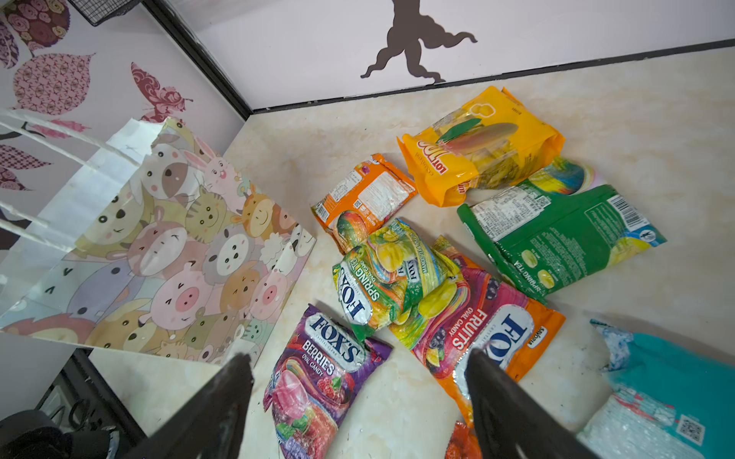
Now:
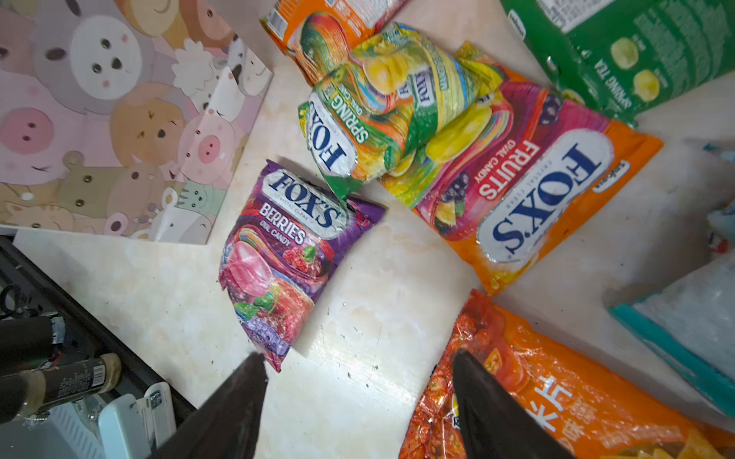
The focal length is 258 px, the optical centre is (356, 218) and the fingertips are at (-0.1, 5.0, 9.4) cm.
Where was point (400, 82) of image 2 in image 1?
[398, 265]
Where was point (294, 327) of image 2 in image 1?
[321, 450]
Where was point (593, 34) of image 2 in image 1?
[510, 245]
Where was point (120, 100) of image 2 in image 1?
[231, 274]
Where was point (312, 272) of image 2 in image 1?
[337, 399]
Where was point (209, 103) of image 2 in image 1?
[275, 265]
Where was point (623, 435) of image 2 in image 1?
out of view
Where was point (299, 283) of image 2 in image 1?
[328, 408]
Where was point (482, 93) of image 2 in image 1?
[449, 275]
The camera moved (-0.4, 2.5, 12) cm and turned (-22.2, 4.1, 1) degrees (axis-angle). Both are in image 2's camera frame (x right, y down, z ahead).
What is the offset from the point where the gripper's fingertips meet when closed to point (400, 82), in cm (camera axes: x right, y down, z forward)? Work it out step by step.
In image 1: (398, 265)
Lens distortion: small, but non-square pixels can throw off triangulation
Estimated depth ≈ 19.5 cm
Right of the camera ≈ 3.3 cm
Down from the camera ≈ -9.6 cm
From the fingertips = (right, down, depth) − fingertips = (3.3, -9.6, 19.5) − (-0.1, 5.0, 9.4) = (3.4, -14.6, 10.1) cm
Between the fingers? no
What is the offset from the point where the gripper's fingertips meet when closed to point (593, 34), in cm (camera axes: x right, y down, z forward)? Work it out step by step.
In image 1: (510, 245)
Lens distortion: small, but non-square pixels can throw off triangulation
Estimated depth ≈ 17.0 cm
Right of the camera ≈ 15.7 cm
Down from the camera ≈ -11.4 cm
From the fingertips = (right, down, depth) − fingertips = (15.7, -11.4, 17.0) − (-0.1, 5.0, 9.4) = (15.8, -16.4, 7.6) cm
Between the fingers? no
